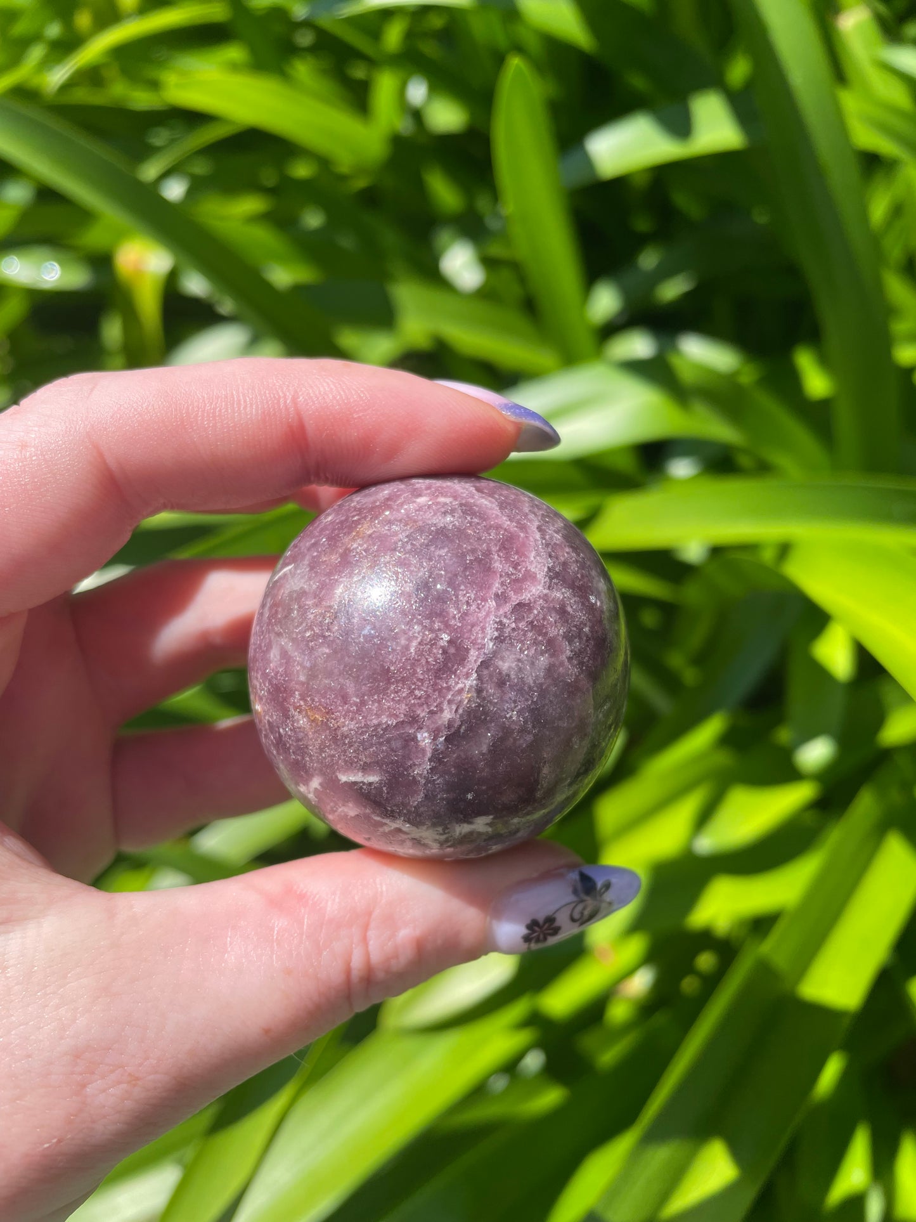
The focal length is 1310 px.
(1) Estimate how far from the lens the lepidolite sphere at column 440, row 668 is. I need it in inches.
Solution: 6.8
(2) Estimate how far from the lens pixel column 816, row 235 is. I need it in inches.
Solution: 8.5
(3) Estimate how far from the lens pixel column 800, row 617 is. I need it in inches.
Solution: 9.7
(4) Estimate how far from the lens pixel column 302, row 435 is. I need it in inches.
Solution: 8.5
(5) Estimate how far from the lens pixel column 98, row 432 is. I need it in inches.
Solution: 7.9
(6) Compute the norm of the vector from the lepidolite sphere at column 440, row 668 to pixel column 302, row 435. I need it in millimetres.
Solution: 61
